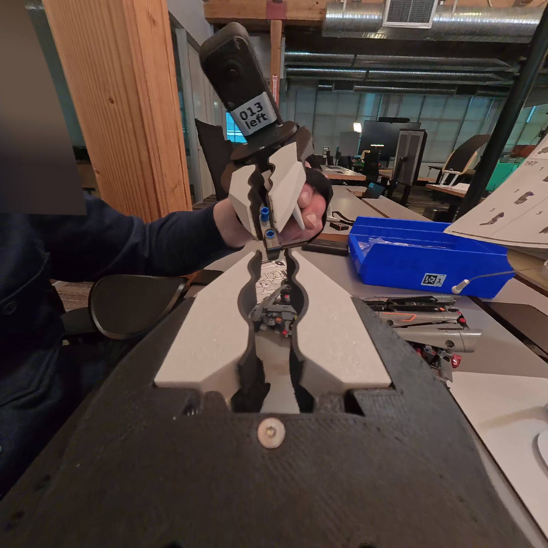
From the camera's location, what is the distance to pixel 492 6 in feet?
11.507

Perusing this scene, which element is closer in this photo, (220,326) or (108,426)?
(108,426)

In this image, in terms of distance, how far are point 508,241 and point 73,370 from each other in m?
0.561

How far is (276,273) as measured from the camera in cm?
53.8

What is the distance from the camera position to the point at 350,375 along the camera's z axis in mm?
65

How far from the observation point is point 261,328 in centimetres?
36.7

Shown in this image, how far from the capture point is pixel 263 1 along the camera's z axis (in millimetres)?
3714

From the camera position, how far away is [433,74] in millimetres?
4881

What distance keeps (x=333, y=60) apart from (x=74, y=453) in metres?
6.634

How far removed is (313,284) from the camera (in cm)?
10.2

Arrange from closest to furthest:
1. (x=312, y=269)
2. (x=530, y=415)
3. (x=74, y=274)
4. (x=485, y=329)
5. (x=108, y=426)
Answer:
(x=108, y=426) → (x=312, y=269) → (x=530, y=415) → (x=74, y=274) → (x=485, y=329)

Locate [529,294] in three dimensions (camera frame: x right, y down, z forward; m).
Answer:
(0.561, 0.044, 0.505)

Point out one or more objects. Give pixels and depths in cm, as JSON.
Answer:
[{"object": "chair", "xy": [133, 305], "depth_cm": 27.8}, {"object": "blue bin", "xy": [415, 258], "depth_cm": 45.5}, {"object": "grey partly built model", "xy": [275, 314], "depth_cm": 35.7}]

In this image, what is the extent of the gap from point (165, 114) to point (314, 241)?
49.6 centimetres

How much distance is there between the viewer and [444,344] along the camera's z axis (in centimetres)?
24.8

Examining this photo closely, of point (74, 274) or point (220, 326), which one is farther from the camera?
point (74, 274)

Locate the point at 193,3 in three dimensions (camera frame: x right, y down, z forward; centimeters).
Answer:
(-120.4, -404.8, 344.5)

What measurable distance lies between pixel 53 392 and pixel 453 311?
0.480 metres
